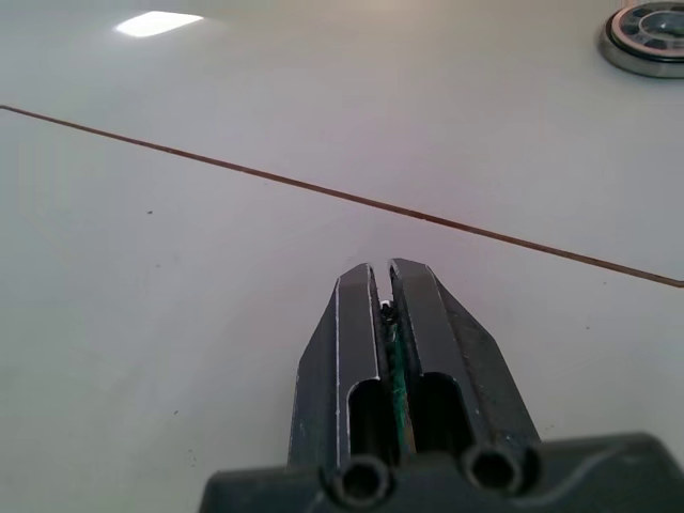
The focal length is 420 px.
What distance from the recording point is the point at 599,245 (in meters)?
0.144

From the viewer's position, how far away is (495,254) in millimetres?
143

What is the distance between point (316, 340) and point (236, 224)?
3.77 inches

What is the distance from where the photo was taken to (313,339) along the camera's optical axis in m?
0.074

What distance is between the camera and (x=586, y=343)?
12.2 cm

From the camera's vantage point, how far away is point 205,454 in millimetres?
110

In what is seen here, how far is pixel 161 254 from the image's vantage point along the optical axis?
0.150 meters

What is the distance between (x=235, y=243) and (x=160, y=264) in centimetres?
2.7

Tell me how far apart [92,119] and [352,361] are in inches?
7.88

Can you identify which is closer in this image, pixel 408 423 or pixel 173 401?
pixel 408 423

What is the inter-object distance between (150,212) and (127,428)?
8.2 centimetres

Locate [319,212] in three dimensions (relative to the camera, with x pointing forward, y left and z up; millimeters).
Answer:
(160, 9, 16)

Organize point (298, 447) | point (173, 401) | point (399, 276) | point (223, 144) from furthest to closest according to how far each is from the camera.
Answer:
point (223, 144) > point (173, 401) > point (399, 276) > point (298, 447)

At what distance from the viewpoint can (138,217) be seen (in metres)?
0.161

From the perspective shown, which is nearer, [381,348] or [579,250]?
[381,348]

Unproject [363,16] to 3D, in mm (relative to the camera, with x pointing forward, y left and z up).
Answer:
(249, -13, 143)

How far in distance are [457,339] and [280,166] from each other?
0.127m

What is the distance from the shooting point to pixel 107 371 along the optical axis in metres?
0.125

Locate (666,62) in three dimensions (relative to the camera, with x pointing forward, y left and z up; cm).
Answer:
(19.0, -14.9, 8.8)

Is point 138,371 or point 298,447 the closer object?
point 298,447

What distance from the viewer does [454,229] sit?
152 millimetres

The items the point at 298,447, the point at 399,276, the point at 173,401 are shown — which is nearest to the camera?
the point at 298,447
